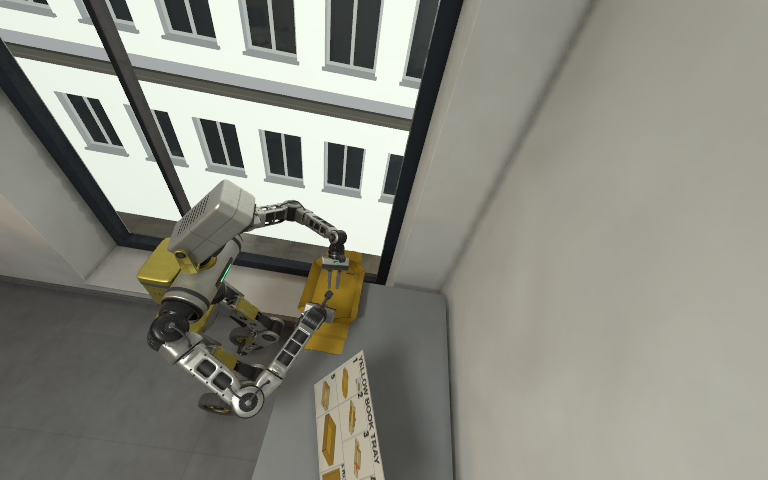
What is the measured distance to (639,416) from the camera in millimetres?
436

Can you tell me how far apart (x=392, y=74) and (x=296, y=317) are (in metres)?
5.70

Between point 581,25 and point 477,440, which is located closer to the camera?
point 581,25

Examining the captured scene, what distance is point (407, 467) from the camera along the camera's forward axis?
1.01 meters

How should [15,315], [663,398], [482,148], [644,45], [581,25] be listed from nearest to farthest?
[663,398] < [644,45] < [581,25] < [482,148] < [15,315]

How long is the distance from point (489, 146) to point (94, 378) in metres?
2.30

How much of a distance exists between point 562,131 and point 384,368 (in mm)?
979

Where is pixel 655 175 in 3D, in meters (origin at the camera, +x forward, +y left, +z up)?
(0.477, -0.413, 0.098)

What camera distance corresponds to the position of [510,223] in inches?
37.34

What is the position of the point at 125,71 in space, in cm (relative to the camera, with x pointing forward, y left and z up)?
(125.6, 103.4, 67.4)

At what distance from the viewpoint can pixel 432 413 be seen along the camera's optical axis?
3.699ft

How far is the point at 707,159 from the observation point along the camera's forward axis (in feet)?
1.33

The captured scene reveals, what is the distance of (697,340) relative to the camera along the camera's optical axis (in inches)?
14.95

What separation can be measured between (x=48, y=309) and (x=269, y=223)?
174.1 centimetres

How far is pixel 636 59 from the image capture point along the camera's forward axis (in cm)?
55.6

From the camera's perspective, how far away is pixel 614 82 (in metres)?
0.60

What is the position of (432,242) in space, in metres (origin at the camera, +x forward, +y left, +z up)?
(1.362, -0.210, -0.011)

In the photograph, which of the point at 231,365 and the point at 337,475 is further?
the point at 231,365

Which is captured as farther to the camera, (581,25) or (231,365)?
(231,365)

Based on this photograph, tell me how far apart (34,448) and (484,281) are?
87.09 inches

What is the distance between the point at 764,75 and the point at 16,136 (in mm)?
2369

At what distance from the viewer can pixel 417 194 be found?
127.6 cm

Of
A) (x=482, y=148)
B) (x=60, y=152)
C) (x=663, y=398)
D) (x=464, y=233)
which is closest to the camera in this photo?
(x=663, y=398)
